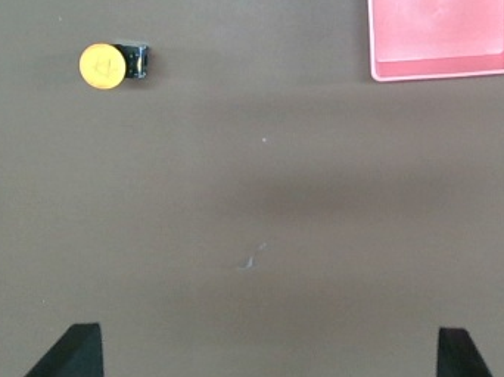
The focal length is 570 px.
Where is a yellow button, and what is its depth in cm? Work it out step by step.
Position in the image: (100, 59)
Endpoints: (80, 66), (126, 66)
Size in the image = 126 - 80 = 46 px
True size ≈ 3.9 cm
Depth = focal length * true size / size in the image = 570 * 3.9 / 46 = 48.3 cm
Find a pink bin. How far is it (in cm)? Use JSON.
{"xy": [451, 8], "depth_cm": 54.3}
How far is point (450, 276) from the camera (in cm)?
60.4
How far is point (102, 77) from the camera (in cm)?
48.3
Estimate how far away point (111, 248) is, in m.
0.60
